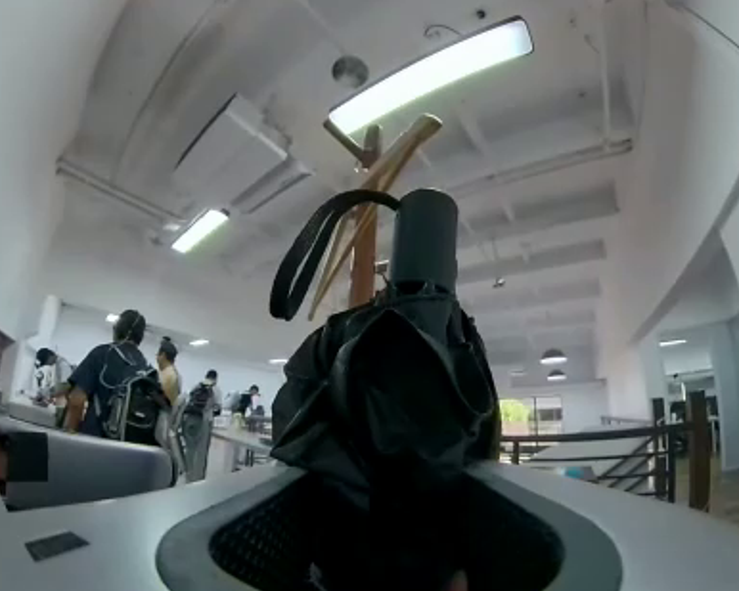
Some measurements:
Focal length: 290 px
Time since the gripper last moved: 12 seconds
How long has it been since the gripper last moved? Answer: It has been 12 seconds since the gripper last moved.
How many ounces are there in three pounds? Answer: 48 ounces
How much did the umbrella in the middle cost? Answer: I can't tell its price from the photo.
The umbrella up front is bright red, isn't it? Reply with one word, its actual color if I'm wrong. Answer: Black
I'd like the distance from the camera to the surface at 286,180. [cm] Round it. Don't use digits. Answer: two hundred two centimetres
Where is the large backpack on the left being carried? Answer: It's on the back of a person in a dark shirt.
How much farther off is the surface at 410,272 than the surface at 460,446 (cm)? Round it. Don't use digits. Answer: three centimetres
